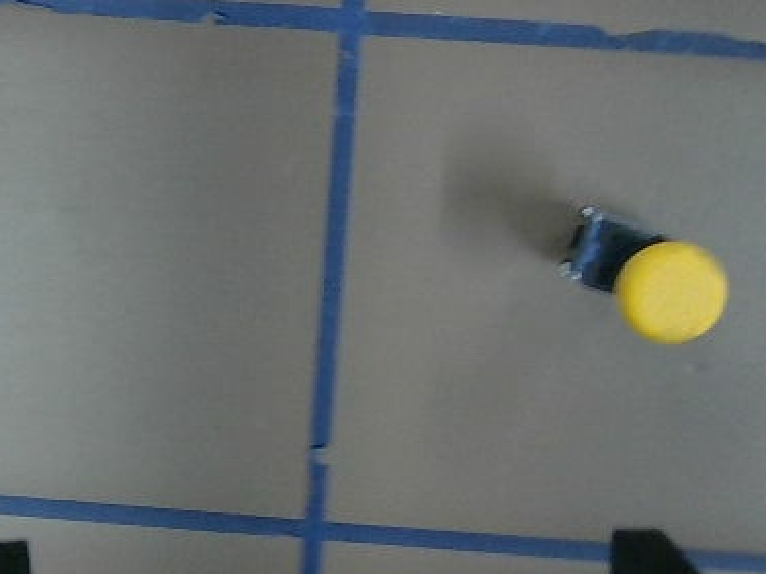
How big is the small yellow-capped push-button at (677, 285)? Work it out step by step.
Physical span ≈ 3.8 cm
Edge pixels: (635, 328), (709, 254)
Span in pixels = sqrt((709 - 635)^2 + (328 - 254)^2) = 105 px
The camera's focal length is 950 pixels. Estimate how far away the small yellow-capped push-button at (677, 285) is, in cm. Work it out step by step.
Depth = focal length * physical span / span in pixels = 950 * 3.8 / 105 = 34.4 cm
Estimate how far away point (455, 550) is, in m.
0.46
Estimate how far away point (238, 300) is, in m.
0.44
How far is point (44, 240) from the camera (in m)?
0.44
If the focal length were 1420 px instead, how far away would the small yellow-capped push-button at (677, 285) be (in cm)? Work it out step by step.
Depth = focal length * physical span / span in pixels = 1420 * 3.8 / 105 = 51.4 cm
